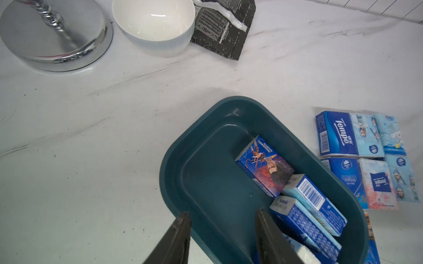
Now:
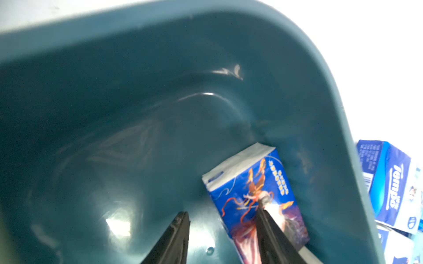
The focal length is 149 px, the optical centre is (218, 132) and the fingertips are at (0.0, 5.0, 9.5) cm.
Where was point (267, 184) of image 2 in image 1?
[260, 149]
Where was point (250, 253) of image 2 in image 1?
[265, 182]
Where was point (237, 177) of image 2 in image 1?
[247, 150]
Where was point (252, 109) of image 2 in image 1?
[246, 124]
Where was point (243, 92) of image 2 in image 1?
[240, 120]
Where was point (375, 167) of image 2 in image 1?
[325, 126]
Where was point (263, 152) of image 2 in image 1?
[255, 138]
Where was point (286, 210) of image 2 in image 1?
[273, 158]
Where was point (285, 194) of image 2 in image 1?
[270, 151]
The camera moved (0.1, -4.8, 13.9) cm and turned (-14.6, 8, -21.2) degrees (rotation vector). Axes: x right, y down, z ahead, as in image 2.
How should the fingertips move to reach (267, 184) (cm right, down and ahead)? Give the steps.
Match in image 1: (260, 149)
Lens distortion: small
Corrected for the turn = (260, 149) rotated by (14.6, -8, 21.2) degrees = (237, 122)
Disparity in y = 122 - 184 = -62 px
Pixels from centre = 122 - 132 = -10 px
Depth = (focal length * move down - pixels from centre * move ahead) / disparity = (149 * (-4.8) - (-10) * 13.9) / (-62) = (-715.2 - (-139)) / (-62) = -576.2 / (-62) = 9.3 cm
Right of the camera ~ 3.0 cm
Down from the camera ~ 3.0 cm
Offset = (right, down, depth) - fingertips = (3.0, 3.0, 9.3) - (0.0, 5.0, 9.5) = (3.0, -2.0, -0.2) cm
Would closing now pinch that exact spot? no
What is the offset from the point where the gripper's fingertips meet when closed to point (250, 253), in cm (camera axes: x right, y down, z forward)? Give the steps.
Match in image 1: (265, 182)
Lens distortion: small
Corrected for the turn = (265, 182) rotated by (14.6, -8, 21.2) degrees = (229, 151)
Disparity in y = 151 - 253 = -102 px
Pixels from centre = 151 - 132 = 19 px
Depth = (focal length * move down - pixels from centre * move ahead) / disparity = (149 * (-4.8) - 19 * 13.9) / (-102) = (-715.2 - 264.1) / (-102) = -979.3 / (-102) = 9.6 cm
Right of the camera ~ 2.0 cm
Down from the camera ~ 7.4 cm
Offset = (right, down, depth) - fingertips = (2.0, 7.4, 9.6) - (0.0, 5.0, 9.5) = (2.0, 2.4, 0.1) cm
Would closing now pinch that exact spot? no
